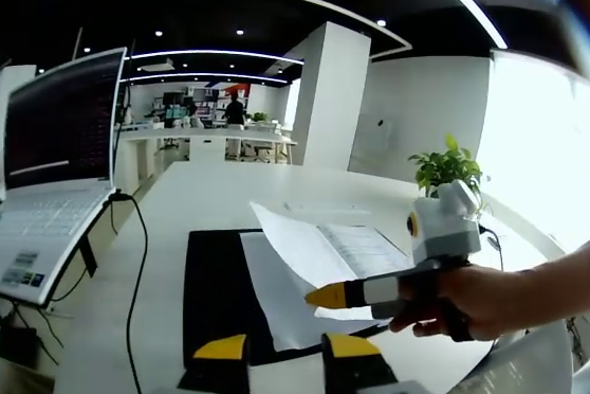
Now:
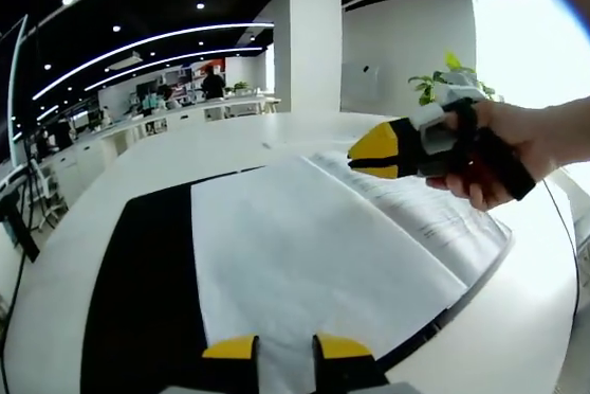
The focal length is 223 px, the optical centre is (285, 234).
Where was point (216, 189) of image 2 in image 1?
[258, 241]
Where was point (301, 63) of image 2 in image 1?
[322, 109]
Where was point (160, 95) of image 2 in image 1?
[183, 107]
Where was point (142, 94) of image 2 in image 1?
[167, 103]
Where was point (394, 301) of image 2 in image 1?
[350, 319]
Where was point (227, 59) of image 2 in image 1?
[252, 86]
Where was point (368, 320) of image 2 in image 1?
[336, 325]
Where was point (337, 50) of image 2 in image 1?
[357, 101]
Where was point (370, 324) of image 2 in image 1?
[337, 327]
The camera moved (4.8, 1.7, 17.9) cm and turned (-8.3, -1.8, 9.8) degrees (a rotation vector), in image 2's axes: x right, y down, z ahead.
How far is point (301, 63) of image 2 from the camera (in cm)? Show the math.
In image 1: (322, 109)
Lens distortion: too large to triangulate
Depth ≈ 216.6 cm
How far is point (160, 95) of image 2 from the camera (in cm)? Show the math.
In image 1: (183, 107)
Lens distortion: too large to triangulate
Depth ≈ 374.8 cm
